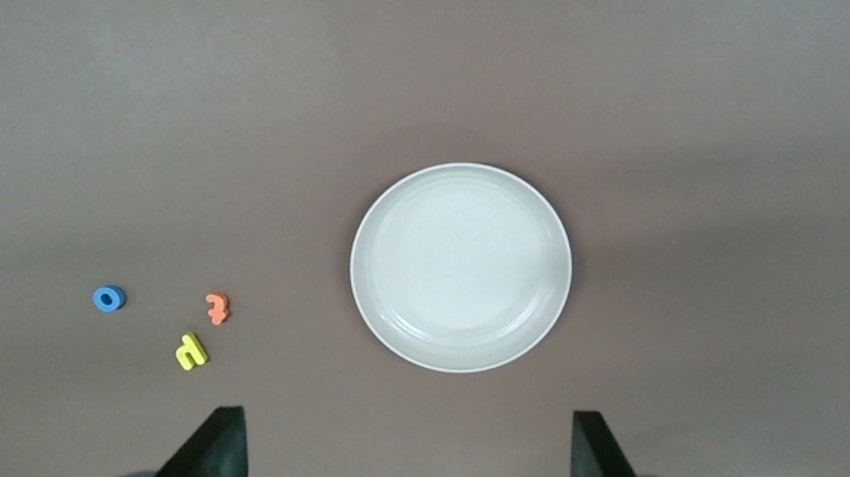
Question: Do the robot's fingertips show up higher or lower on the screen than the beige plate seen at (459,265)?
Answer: Lower.

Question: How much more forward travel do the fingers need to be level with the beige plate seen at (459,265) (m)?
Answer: 0.353 meters.

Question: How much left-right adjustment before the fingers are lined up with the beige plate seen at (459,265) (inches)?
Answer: Right: 0.9 inches.

